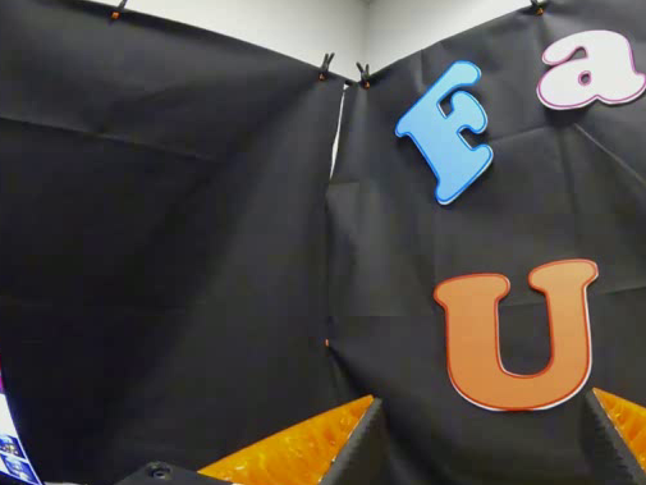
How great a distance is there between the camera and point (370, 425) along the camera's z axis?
129 mm

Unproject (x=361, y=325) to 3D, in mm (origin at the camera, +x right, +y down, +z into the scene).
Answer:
(71, 190, 810)

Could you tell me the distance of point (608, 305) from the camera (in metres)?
0.495

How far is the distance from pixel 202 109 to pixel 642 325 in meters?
0.990

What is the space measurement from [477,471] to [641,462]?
0.663 m

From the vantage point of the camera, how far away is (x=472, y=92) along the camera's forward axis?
78.2 centimetres

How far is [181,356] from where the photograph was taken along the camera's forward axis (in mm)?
754

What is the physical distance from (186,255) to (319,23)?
4.091 ft

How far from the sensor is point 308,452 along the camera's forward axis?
0.109 meters

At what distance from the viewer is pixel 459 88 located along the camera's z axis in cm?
80.8

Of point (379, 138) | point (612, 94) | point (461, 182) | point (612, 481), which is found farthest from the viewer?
point (379, 138)

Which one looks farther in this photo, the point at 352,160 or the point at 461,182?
the point at 352,160

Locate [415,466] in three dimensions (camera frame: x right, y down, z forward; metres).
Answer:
(0.133, 0.501, 0.680)

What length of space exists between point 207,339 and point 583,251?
0.724 meters

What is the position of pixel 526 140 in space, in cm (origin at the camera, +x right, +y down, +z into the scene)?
(37.0, -22.2, 66.5)

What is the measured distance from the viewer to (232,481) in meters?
0.092

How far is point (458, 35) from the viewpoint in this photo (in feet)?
2.831

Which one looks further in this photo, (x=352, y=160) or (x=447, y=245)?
(x=352, y=160)

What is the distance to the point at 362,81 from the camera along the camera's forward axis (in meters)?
1.085

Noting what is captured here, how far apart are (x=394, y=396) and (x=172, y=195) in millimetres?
628

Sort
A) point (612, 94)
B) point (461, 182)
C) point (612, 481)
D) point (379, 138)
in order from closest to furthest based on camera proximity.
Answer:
point (612, 481) < point (612, 94) < point (461, 182) < point (379, 138)

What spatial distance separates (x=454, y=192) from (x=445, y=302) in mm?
250

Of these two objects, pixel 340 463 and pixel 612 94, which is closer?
pixel 340 463
